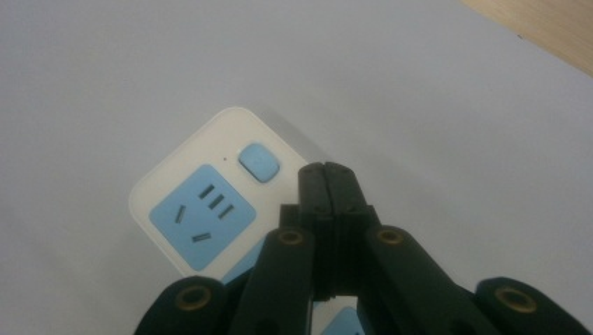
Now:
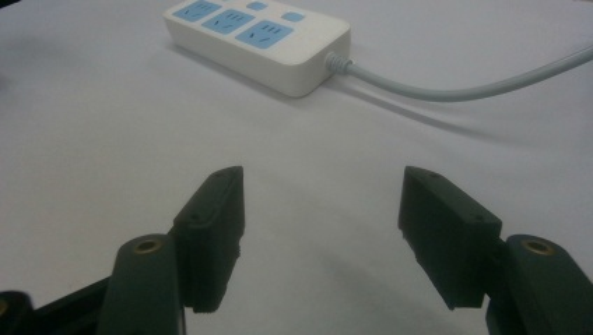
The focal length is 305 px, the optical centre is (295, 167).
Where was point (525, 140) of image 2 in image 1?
out of view
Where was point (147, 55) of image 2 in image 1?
[105, 241]
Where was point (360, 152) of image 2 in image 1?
out of view
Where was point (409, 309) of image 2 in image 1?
out of view
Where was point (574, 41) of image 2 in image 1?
out of view
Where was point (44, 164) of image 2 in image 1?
out of view
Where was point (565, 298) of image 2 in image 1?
on the gripper
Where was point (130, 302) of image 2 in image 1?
on the gripper
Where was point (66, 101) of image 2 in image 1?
out of view
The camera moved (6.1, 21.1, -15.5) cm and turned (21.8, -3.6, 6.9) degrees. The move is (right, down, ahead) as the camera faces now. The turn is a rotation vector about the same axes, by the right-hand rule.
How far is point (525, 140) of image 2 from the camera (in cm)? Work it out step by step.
In image 1: out of view, so can't triangulate
Estimated depth ≈ 18.3 cm
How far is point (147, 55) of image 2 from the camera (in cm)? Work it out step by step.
In image 1: (105, 241)
Lens distortion: small
Corrected for the turn = (105, 241) rotated by (-21.8, 3.6, -6.9) degrees = (115, 405)
Shift in y = 405 - 55 = 350 px
Pixels from centre = 405 - 167 = 238 px
Depth = (focal length × move down - pixels from centre × move ahead) / shift = (305 × 21.1 - 238 × (-15.5)) / 350 = (6435.5 - (-3689)) / 350 = 10124.5 / 350 = 28.9 cm
